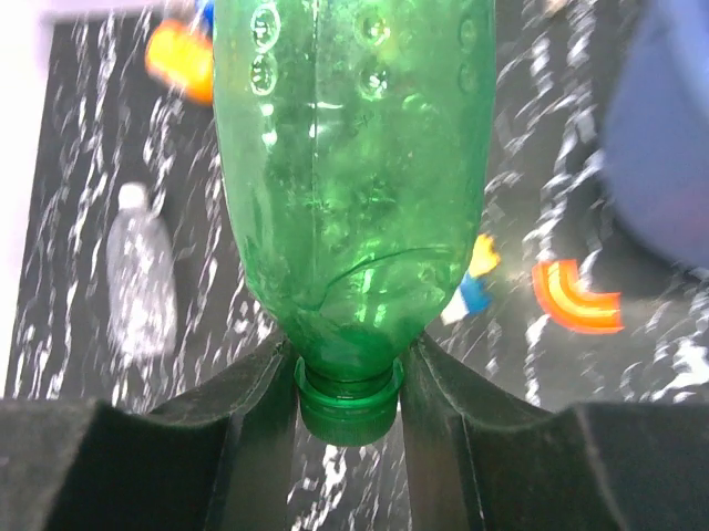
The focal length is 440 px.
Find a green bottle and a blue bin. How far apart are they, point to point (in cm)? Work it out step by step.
Green bottle: at (352, 104), depth ≈ 7.8 cm
Blue bin: at (656, 135), depth ≈ 33.5 cm
Gap across the image ≈ 24.8 cm
Depth gap = 33.5 - 7.8 = 25.7 cm
Total distance = sqrt(gap across the image^2 + depth gap^2) = sqrt(24.8^2 + 25.7^2) = 35.7 cm
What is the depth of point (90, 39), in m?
0.62
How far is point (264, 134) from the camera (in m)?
0.08
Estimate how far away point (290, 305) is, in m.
0.10
